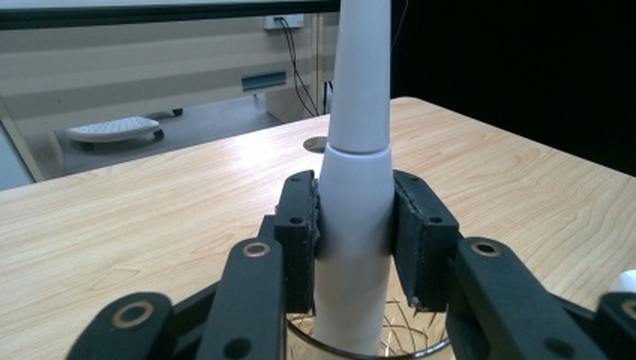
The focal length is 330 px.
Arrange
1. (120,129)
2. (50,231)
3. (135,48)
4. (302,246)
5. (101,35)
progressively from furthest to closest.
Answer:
1. (120,129)
2. (135,48)
3. (101,35)
4. (50,231)
5. (302,246)

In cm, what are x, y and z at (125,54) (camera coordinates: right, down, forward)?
(-65.9, -42.8, 110.2)

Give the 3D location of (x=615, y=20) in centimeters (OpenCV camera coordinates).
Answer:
(73.3, -39.5, 80.0)

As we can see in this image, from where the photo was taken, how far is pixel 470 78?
3.893 ft

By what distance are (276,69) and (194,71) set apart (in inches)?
13.71

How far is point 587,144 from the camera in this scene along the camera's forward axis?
3.028ft

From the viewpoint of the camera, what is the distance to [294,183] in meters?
0.098

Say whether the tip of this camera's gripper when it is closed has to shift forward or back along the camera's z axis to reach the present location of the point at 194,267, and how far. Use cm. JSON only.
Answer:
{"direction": "forward", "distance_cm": 13.2}

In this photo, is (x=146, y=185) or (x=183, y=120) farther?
(x=183, y=120)

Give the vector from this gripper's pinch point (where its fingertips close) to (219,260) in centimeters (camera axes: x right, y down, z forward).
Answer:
(-8.6, 5.4, 13.7)

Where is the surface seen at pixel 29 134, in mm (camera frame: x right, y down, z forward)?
(-950, -151, 1062)

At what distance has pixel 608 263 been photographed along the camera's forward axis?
0.252 meters

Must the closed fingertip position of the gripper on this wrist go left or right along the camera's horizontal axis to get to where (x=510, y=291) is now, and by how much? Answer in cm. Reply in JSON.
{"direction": "right", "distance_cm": 2.5}

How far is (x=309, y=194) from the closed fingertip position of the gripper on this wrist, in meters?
0.025

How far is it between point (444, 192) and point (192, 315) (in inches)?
12.14

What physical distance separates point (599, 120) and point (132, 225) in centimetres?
112.5

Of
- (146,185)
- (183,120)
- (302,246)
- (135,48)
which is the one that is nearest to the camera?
(302,246)

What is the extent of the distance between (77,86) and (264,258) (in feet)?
4.314

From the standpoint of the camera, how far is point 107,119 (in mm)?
1164

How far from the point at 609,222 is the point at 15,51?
139.1cm

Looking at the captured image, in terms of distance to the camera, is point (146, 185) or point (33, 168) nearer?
point (146, 185)

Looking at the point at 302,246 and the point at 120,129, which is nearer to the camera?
the point at 302,246

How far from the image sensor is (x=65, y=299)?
0.720 ft

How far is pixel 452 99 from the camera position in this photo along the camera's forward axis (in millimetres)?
1282

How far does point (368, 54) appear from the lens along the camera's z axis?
82 mm

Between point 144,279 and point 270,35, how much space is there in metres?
1.292

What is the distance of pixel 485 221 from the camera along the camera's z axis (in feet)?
0.961
